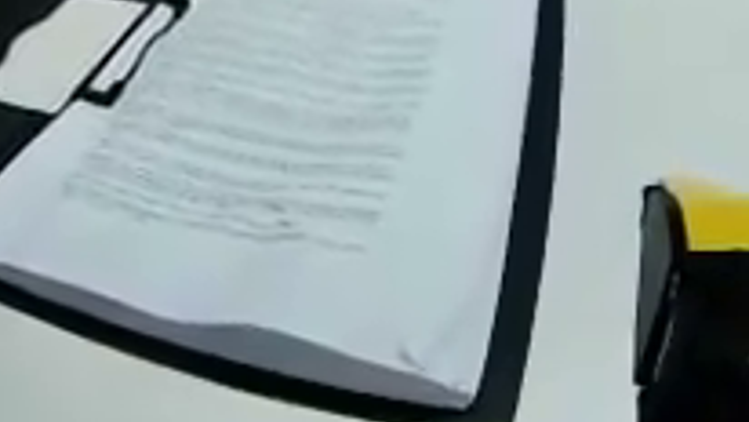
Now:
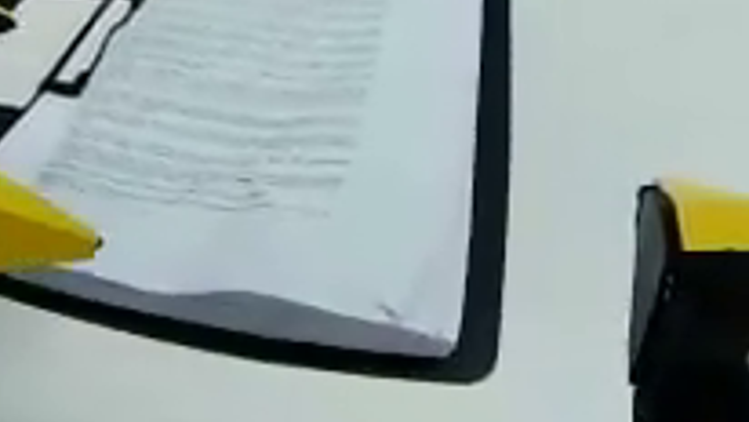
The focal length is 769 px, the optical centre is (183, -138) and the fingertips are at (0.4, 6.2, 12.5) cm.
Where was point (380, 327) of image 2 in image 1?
[399, 374]
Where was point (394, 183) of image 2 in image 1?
[431, 221]
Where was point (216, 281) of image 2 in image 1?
[236, 313]
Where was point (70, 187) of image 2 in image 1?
[94, 202]
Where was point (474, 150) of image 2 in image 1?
[515, 189]
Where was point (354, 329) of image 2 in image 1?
[372, 374]
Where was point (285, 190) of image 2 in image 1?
[317, 221]
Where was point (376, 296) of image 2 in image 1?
[399, 342]
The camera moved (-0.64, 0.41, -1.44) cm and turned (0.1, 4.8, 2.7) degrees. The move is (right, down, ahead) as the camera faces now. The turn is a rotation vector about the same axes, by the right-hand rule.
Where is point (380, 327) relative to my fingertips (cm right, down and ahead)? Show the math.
In image 1: (399, 374)
Lens distortion: too large to triangulate
Depth by eye ≈ 22.1 cm
Right of the camera ≈ 6.7 cm
Down from the camera ≈ 15.8 cm
Offset = (right, down, depth) - fingertips = (6.7, 15.8, 22.1) - (0.4, 6.2, 12.5) = (6.3, 9.6, 9.6) cm
Would the fingertips close on that exact spot? no
